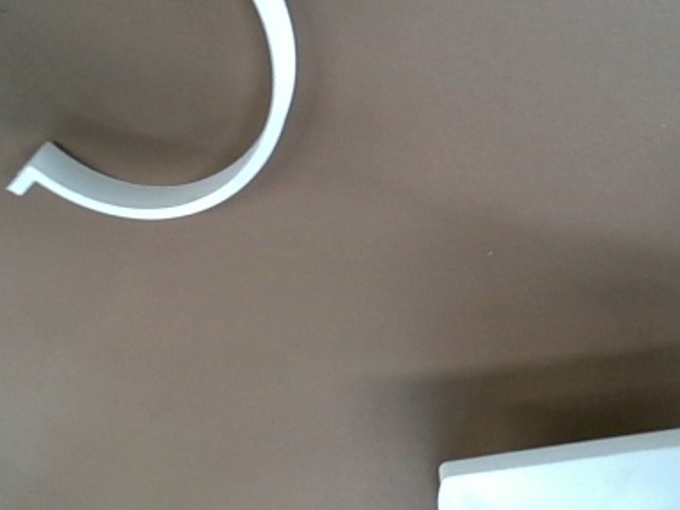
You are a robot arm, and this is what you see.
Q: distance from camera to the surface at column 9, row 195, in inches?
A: Estimated at 15.4 in.
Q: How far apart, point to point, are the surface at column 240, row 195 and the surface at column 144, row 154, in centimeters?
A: Best guess: 5.6 cm.
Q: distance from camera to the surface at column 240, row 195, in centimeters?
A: The depth is 38.6 cm.
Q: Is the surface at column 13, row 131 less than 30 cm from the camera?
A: no
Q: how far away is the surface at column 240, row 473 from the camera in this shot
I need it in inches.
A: The camera is 20.2 in from the surface at column 240, row 473.
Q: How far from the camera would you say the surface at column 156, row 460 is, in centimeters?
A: Close to 50.9 cm.
